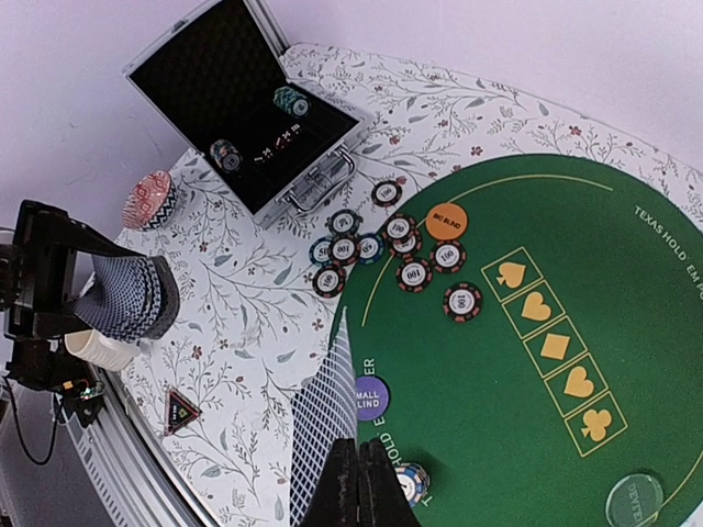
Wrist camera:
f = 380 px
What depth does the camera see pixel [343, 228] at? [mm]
About 461 mm from the camera.

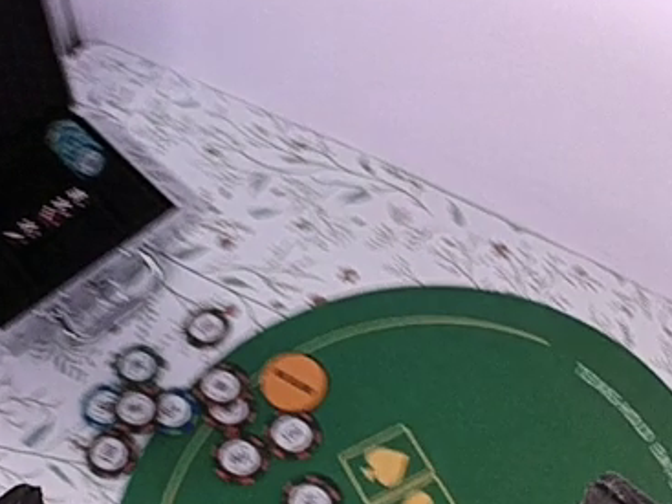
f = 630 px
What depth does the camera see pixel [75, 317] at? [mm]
About 507 mm from the camera.

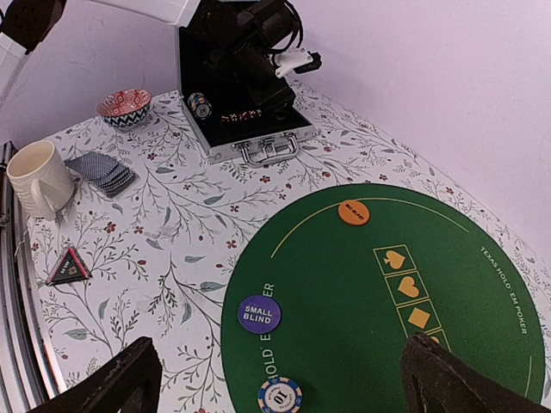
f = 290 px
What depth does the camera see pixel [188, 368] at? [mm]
About 260 mm from the camera.

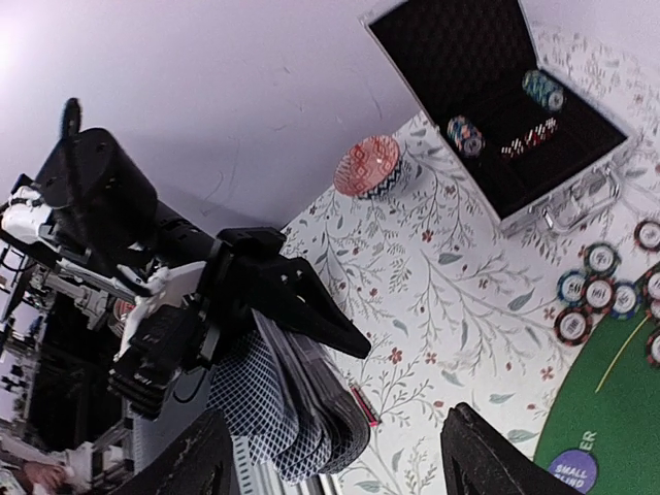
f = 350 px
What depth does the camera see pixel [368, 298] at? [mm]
About 470 mm from the camera.

